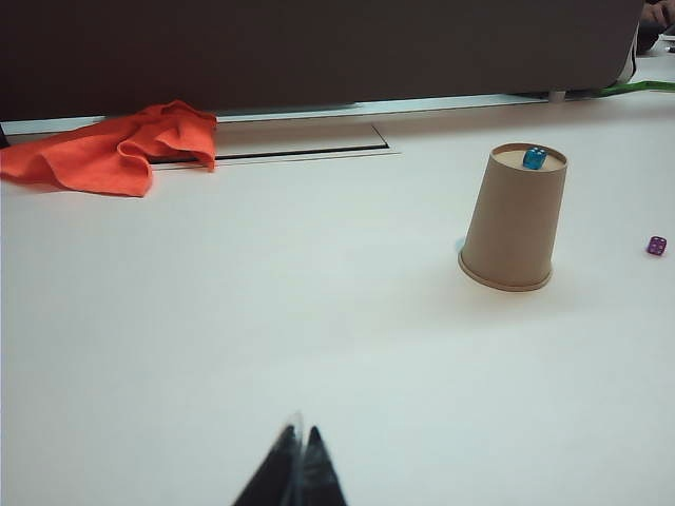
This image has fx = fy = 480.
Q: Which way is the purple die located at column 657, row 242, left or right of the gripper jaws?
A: I'm going with right.
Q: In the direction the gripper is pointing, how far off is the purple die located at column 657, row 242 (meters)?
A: That'd be 0.294 m.
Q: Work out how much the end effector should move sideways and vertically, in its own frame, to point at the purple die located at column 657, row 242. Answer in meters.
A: You'd move 0.266 m to the right and 0.107 m down.
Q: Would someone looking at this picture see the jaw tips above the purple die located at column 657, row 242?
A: No.
